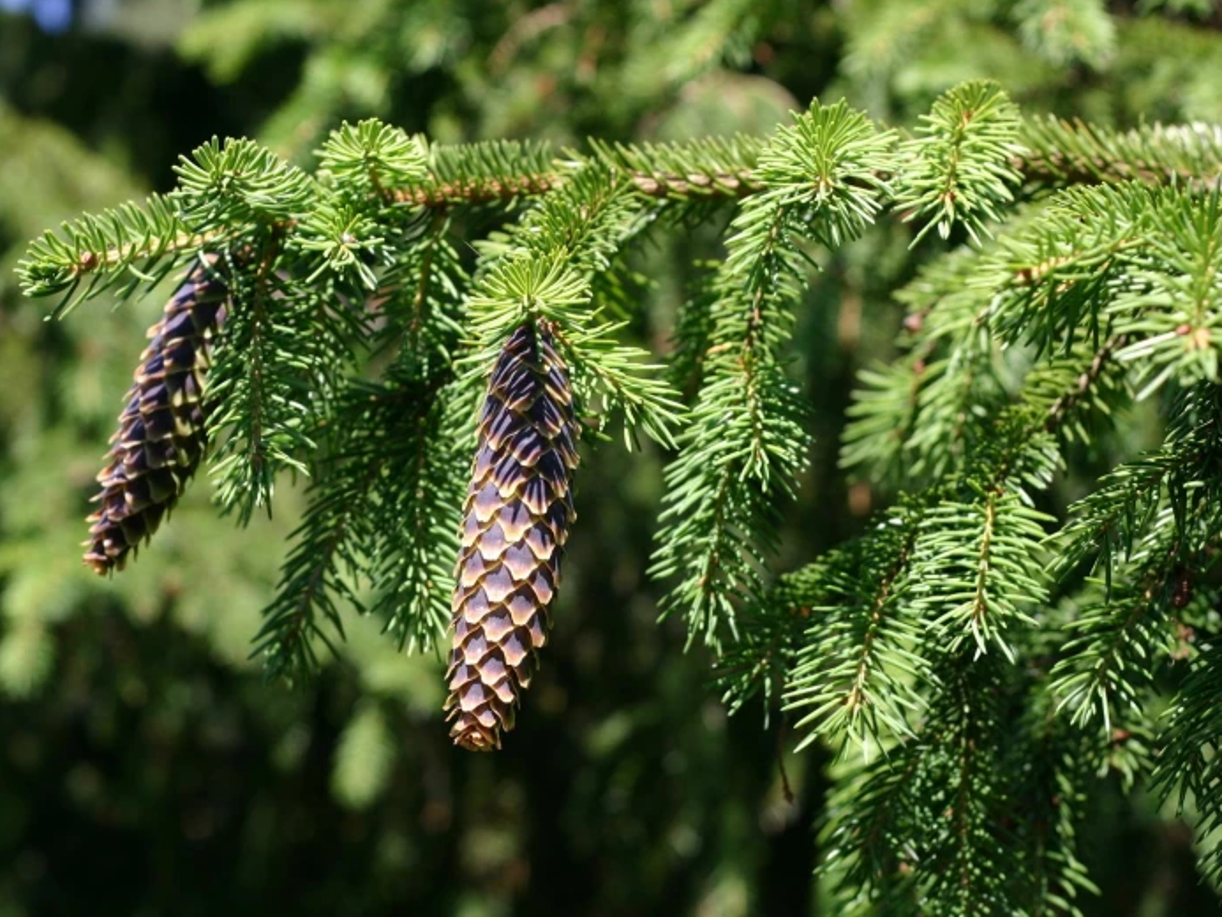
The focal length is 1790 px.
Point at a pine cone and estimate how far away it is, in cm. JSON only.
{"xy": [510, 536], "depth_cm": 48.7}
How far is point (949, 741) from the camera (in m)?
0.552
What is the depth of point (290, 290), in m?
0.542
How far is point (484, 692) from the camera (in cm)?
48.6
